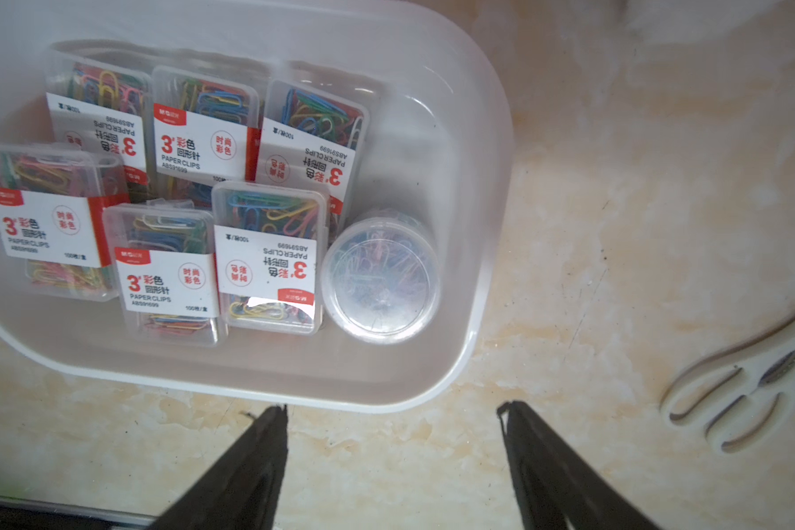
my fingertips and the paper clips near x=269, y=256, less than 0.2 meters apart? Yes
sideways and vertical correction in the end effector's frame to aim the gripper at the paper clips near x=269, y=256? 0.061 meters to the left, 0.025 meters up
